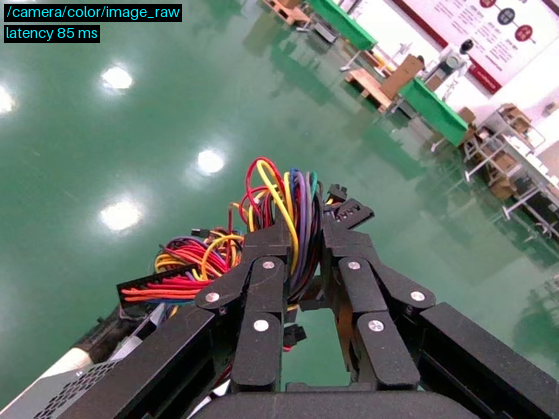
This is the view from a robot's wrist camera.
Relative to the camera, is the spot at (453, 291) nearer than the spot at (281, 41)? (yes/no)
Yes.
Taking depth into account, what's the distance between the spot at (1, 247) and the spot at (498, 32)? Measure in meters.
8.30
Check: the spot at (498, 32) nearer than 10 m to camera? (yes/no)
Yes.
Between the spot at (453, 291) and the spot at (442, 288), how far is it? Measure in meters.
0.21
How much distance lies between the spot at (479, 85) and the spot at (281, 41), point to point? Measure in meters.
4.60
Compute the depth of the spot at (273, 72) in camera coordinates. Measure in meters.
3.91
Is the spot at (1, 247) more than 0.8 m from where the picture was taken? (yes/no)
Yes.
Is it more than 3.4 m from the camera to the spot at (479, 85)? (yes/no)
Yes.
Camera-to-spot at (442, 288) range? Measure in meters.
3.23
